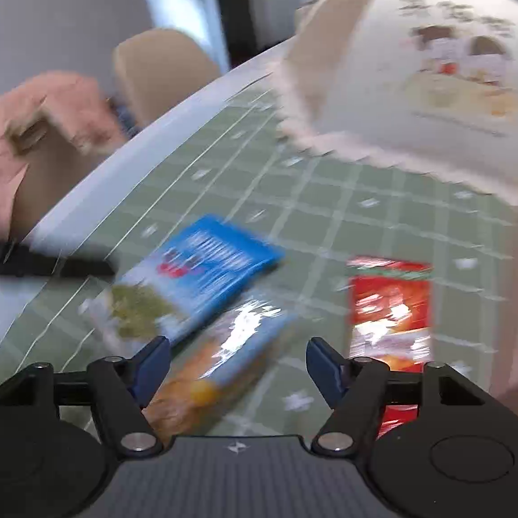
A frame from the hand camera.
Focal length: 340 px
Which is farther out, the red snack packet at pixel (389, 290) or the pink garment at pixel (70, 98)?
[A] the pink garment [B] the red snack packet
[A]
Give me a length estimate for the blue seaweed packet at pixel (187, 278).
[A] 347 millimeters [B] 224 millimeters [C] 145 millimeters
[C]
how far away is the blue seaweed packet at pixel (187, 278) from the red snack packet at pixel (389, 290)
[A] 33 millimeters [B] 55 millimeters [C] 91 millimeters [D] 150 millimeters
[D]
